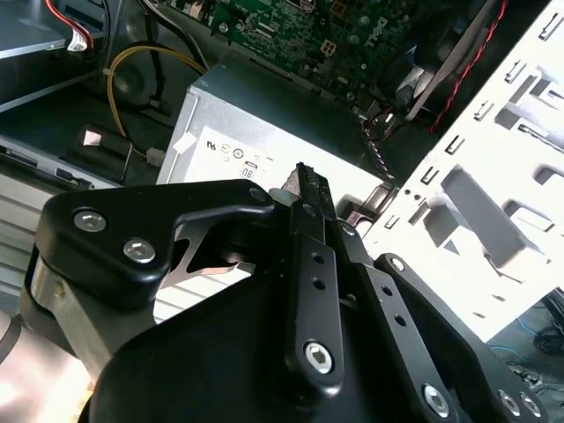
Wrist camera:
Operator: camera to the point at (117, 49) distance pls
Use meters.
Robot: 0.325 meters
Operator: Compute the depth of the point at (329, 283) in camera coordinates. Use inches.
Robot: 3.4 inches
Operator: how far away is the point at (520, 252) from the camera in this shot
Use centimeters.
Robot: 26.4 centimeters
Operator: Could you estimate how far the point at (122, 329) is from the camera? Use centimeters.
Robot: 7.0 centimeters
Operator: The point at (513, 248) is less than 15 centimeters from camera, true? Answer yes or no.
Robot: no
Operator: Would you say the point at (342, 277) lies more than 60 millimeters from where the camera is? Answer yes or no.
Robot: yes
